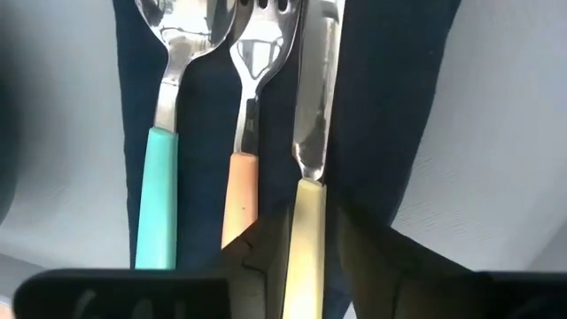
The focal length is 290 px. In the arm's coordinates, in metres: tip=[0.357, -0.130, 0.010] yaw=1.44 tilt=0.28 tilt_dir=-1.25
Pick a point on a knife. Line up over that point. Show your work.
Knife: pixel (307, 190)
Where the gripper would land: (312, 210)
Offset right in the image ≈ -0.002 m
Offset up in the image ≈ 0.012 m
Image right, in the arm's axes = (cos(yaw), sin(yaw)) = (cos(1.44), sin(1.44)) = (0.130, 0.991)
Image up, in the arm's axes = (-sin(yaw), cos(yaw)) = (-0.991, 0.130)
Move = offset right × image right + offset up × image up = -0.002 × (0.130, 0.991) + 0.012 × (-0.991, 0.130) = (-0.012, 0.000) m
New position = tip + move = (0.357, -0.130) + (-0.012, 0.000) = (0.345, -0.130) m
Distance to move = √((-0.012)² + 0.000²) = 0.012 m
Lined up before the move (within 0.02 m)? 0.012 < 0.02, so yes
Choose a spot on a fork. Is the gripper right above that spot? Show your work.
Fork: pixel (246, 133)
Where the gripper would land: (312, 210)
Offset right in the image ≈ -0.026 m
Offset up in the image ≈ 0.028 m
Image right, in the arm's axes = (cos(yaw), sin(yaw)) = (cos(1.44), sin(1.44)) = (0.130, 0.991)
Image up, in the arm's axes = (-sin(yaw), cos(yaw)) = (-0.991, 0.130)
Move = offset right × image right + offset up × image up = -0.026 × (0.130, 0.991) + 0.028 × (-0.991, 0.130) = (-0.031, -0.022) m
New position = tip + move = (0.357, -0.130) + (-0.031, -0.022) = (0.326, -0.152) m
Distance to move = √((-0.031)² + (-0.022)²) = 0.038 m
Lined up (within 0.02 m)? 0.038 ≥ 0.02, so no
